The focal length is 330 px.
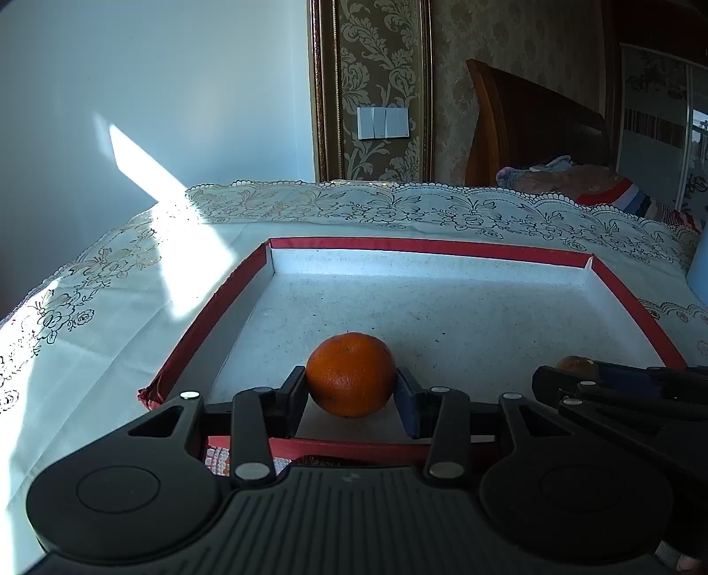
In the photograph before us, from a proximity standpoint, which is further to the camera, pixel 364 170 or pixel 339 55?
pixel 364 170

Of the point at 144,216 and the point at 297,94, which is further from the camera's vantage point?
the point at 297,94

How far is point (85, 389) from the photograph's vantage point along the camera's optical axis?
0.570ft

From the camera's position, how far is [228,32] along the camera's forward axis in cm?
55.6

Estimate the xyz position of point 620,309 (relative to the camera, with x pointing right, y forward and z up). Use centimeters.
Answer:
(23.0, 21.1, -1.3)

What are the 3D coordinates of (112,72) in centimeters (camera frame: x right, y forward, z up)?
(-53.0, 46.7, 49.7)

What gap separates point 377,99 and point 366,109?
48 millimetres

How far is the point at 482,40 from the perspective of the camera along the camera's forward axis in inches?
35.86

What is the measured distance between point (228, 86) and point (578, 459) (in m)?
0.85

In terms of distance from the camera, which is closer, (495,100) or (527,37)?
(495,100)

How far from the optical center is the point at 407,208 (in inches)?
17.75

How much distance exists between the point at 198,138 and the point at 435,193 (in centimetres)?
56.0

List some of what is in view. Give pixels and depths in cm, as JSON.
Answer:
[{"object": "tray", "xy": [465, 248], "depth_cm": 27.4}]

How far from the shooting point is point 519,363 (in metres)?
0.19

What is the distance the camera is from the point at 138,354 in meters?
0.21

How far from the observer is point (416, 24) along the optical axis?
0.71 metres

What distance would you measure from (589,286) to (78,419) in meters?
0.43

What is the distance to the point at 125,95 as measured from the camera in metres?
0.52
